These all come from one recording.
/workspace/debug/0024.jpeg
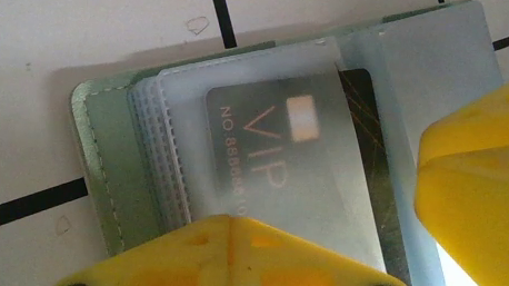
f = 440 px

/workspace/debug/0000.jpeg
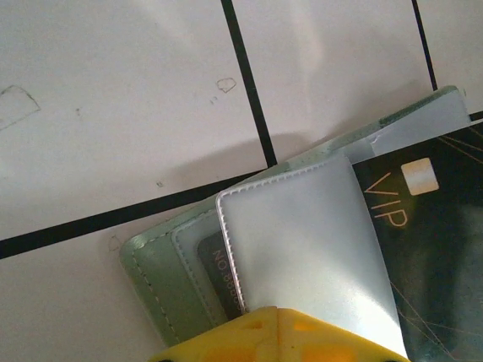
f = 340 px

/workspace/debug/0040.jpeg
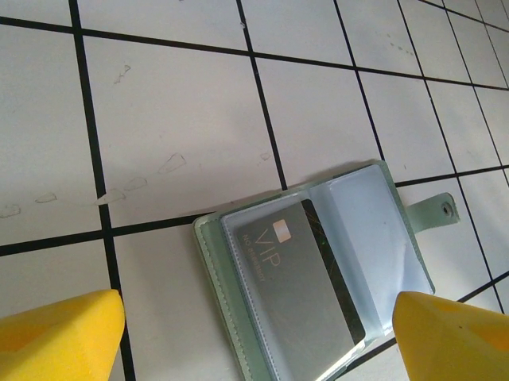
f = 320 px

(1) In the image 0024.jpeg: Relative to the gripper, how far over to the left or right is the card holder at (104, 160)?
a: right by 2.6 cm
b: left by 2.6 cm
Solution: b
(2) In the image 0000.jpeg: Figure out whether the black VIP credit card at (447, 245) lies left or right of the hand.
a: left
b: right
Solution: b
